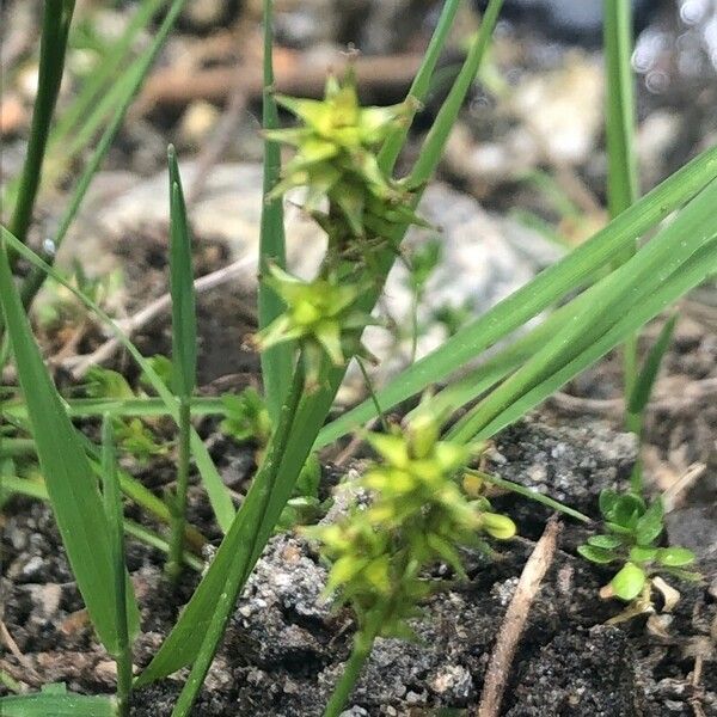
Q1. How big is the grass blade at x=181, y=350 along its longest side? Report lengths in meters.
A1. Roughly 0.031 meters.

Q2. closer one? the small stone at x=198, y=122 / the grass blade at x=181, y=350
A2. Going with the grass blade.

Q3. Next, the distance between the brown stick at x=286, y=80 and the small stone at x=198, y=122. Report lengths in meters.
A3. That's roughly 0.015 meters.

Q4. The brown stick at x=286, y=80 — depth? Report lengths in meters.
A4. Estimated at 0.205 meters.

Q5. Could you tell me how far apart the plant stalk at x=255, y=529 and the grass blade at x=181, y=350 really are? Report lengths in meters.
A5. Just about 0.017 meters.

